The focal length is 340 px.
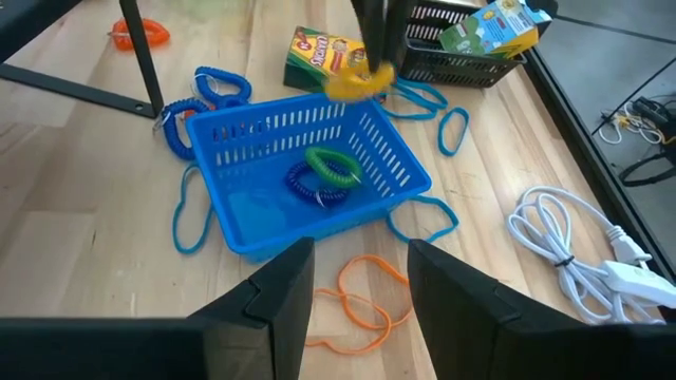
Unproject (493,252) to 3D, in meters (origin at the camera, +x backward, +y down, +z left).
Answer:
(-0.305, 0.054, -0.142)

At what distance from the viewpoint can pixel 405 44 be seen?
1.234ft

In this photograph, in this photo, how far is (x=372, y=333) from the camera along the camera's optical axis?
0.243 metres

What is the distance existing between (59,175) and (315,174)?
197mm

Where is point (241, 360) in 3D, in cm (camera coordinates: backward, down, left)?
(-4.5, 2.2, 1.2)

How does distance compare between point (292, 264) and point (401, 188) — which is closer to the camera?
point (292, 264)

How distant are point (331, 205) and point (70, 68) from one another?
0.901 ft

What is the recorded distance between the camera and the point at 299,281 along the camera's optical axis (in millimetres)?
78

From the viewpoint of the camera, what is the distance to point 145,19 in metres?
0.373

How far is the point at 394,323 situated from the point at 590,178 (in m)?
0.303

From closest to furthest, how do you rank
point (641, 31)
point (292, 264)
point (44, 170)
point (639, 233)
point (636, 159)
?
point (292, 264) → point (44, 170) → point (639, 233) → point (636, 159) → point (641, 31)

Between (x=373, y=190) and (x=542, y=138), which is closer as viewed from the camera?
(x=373, y=190)

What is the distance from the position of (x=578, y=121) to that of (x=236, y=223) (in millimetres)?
417

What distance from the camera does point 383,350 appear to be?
238 mm

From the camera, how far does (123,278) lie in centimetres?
22.7

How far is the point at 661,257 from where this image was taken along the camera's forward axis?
1.051ft

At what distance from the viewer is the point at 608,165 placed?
38.0cm

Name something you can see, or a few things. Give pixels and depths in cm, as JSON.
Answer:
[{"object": "blue coil", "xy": [301, 190], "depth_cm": 28.2}, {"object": "blue tray", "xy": [264, 206], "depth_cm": 27.8}]
